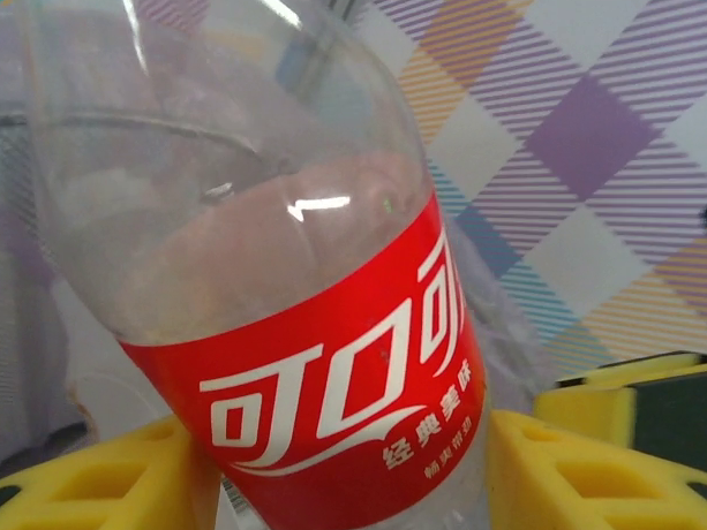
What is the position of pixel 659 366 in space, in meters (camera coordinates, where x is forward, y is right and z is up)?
(0.173, 0.117, -0.039)

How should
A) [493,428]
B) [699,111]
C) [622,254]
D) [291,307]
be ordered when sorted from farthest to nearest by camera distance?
[622,254], [699,111], [493,428], [291,307]

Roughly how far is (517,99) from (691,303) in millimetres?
256

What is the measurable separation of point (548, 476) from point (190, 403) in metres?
0.05

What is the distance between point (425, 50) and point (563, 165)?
210mm

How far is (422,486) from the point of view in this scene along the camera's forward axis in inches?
3.03

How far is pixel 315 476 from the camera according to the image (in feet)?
0.23

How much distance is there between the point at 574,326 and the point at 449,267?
46.6 centimetres

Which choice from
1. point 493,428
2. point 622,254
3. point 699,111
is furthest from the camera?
point 622,254

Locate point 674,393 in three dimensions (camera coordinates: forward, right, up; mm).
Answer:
(132, 94, -38)

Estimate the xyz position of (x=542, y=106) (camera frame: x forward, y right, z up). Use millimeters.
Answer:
(458, 191, 160)

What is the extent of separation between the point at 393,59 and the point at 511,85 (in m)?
0.16

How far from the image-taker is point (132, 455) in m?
0.07

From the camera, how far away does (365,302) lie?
0.06m

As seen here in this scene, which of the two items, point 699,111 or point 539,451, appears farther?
point 699,111

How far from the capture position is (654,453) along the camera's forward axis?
13.2 centimetres

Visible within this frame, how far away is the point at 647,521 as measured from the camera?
5.7 centimetres

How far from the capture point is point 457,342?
7.9 cm

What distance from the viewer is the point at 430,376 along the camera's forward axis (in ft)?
0.24

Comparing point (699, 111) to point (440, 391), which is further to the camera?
point (699, 111)

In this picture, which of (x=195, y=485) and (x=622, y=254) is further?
(x=622, y=254)

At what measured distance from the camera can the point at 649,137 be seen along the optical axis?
40.5 centimetres

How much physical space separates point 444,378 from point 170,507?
47mm
